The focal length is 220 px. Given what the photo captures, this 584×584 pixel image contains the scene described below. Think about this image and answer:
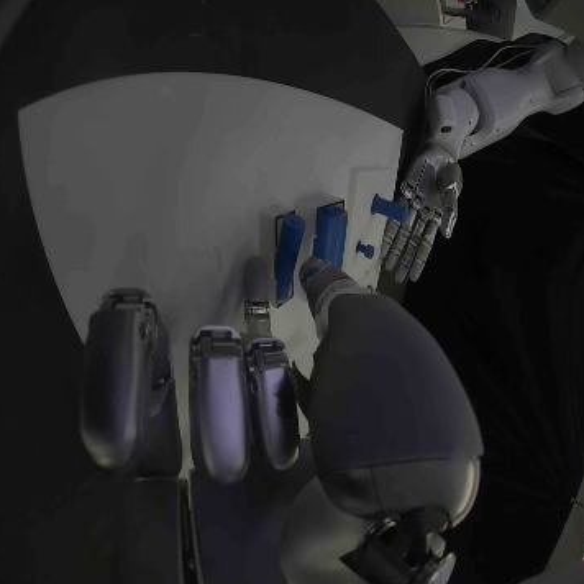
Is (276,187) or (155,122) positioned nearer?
(155,122)

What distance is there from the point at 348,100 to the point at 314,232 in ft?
0.339

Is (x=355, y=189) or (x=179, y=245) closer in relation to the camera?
(x=179, y=245)

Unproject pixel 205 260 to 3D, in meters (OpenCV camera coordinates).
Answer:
(-0.047, -0.014, 0.116)

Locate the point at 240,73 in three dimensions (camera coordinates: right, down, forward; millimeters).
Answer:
(-28, -94, 95)

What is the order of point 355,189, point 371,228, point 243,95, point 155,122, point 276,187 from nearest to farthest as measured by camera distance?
point 155,122
point 243,95
point 276,187
point 355,189
point 371,228

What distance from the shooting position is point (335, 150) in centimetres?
17.3

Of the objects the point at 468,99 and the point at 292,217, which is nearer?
the point at 292,217

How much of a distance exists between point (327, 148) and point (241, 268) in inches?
4.11

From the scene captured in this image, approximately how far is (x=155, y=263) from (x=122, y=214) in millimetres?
25

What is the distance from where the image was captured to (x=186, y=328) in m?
0.117

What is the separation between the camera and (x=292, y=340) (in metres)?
0.209

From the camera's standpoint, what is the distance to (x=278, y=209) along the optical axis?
0.478 feet

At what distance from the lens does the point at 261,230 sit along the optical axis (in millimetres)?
141

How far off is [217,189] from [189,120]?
32 mm

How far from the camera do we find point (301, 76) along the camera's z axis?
0.405 feet

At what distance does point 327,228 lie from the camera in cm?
15.6

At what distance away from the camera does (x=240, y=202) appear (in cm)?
12.2

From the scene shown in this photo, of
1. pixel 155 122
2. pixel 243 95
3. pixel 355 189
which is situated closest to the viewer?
pixel 155 122

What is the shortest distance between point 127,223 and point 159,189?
0.019m

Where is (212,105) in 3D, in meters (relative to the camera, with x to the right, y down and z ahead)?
(-0.040, -0.074, 0.092)

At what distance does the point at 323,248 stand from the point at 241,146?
82mm

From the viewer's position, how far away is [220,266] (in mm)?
125
